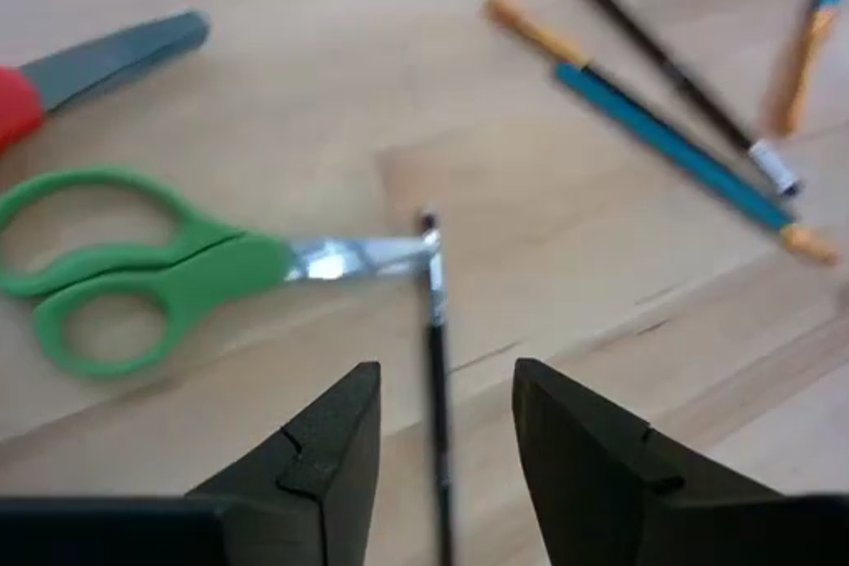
Input: If you slide a card upward over the picture from the bottom, which of the green scissors at (138, 275) or the thin dark brush at (436, 374) disappears sooner?
A: the thin dark brush
B: the green scissors
Output: A
Input: Sorting the green scissors at (138, 275) and the thin dark brush at (436, 374) by pixel row counted from the top, smallest first, which ends up first in the list: the thin dark brush at (436, 374) or the green scissors at (138, 275)?
A: the thin dark brush
B: the green scissors
Output: B
Input: Would the green scissors at (138, 275) survive a crop that discards the right half of the image?
A: no
B: yes
Output: B
Input: For the quickest grab of the green scissors at (138, 275), should the gripper parked at the left or right edge of the picture be used?
A: right
B: left
Output: B
